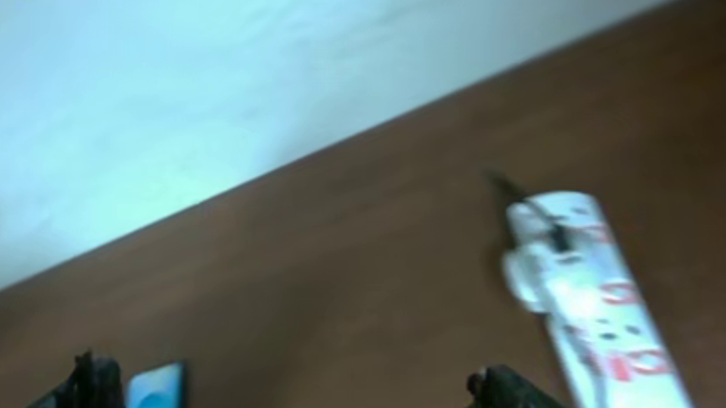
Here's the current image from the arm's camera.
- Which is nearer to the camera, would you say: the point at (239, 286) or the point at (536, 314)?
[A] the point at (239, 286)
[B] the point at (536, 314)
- [B]
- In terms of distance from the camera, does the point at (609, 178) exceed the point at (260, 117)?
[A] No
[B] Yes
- [A]
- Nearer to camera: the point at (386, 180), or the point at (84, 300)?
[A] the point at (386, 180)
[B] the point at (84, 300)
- [A]
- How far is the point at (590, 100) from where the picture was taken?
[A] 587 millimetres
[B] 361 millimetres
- [A]
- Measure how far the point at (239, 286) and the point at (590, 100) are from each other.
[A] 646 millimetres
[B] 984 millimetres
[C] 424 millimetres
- [C]
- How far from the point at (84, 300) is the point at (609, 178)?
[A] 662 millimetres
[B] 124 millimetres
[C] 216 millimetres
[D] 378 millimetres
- [A]
